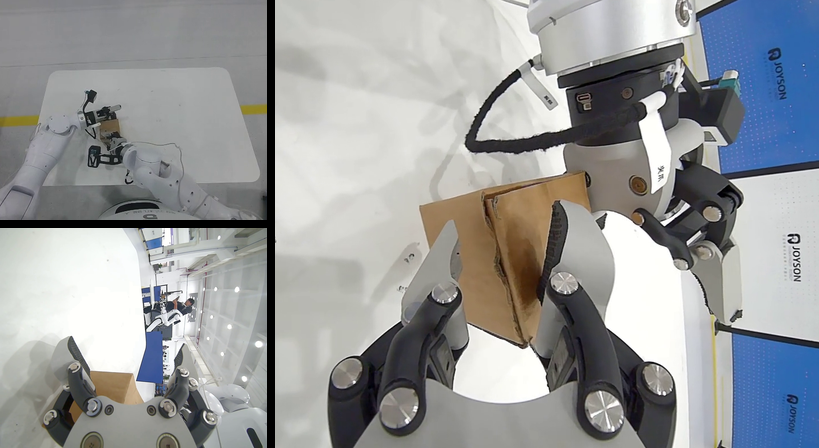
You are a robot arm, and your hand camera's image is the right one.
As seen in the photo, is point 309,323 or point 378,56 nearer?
point 309,323

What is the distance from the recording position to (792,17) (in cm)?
195.1

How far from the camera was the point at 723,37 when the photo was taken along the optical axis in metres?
2.316

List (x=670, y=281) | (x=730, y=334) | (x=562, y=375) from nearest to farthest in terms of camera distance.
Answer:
(x=562, y=375), (x=670, y=281), (x=730, y=334)

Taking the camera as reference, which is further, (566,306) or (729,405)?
(729,405)

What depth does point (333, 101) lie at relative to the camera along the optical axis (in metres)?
0.142

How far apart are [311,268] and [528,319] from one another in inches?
4.75

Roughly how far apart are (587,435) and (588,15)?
5.58 inches

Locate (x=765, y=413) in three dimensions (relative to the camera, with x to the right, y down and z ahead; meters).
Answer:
(2.035, 1.760, 2.567)

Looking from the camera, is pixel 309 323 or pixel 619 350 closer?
pixel 619 350

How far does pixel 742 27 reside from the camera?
7.211ft

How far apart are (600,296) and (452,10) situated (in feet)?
0.766

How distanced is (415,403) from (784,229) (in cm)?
296.6

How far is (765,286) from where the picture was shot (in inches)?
96.74

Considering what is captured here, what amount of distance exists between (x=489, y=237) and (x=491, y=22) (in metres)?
0.203

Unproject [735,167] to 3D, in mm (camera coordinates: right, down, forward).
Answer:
(1629, -491, 2474)

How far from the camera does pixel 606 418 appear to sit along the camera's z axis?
5.6cm

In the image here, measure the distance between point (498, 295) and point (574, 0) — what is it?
13.7cm

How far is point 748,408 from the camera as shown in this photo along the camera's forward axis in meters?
2.689

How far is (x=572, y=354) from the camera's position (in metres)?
0.075

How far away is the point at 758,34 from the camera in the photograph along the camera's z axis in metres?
2.134

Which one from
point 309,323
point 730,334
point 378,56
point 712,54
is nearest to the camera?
point 309,323

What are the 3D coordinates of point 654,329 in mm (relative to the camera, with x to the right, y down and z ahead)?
(150, 151, 402)
